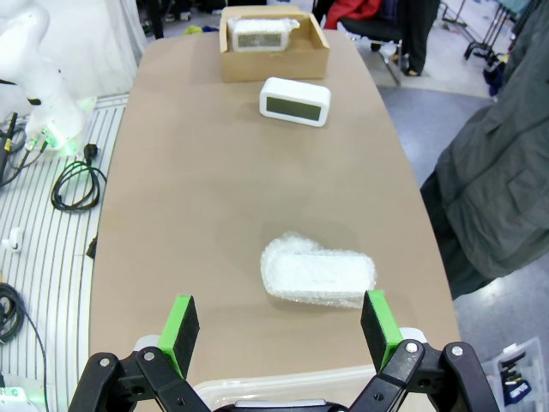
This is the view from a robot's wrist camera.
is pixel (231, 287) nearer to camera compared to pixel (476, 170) Yes
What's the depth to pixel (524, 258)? 49.0 cm
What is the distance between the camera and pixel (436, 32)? 273.5 cm
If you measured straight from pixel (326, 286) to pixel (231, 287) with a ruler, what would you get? 15.2 cm
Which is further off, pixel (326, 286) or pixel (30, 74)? Pixel (30, 74)
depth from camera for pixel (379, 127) 63.3 cm
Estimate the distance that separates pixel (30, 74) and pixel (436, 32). 365.1 cm
